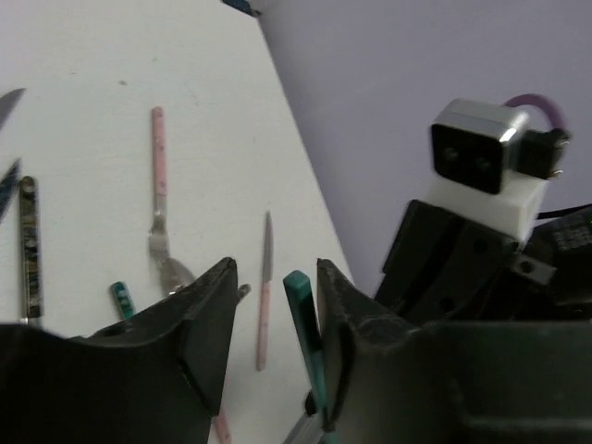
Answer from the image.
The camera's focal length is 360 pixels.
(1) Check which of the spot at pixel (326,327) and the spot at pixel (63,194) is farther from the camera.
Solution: The spot at pixel (63,194)
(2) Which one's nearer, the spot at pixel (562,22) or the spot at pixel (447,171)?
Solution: The spot at pixel (447,171)
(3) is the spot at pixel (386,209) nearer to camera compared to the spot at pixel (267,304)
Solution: Nope
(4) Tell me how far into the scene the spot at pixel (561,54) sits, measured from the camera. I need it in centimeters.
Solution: 56.9 cm
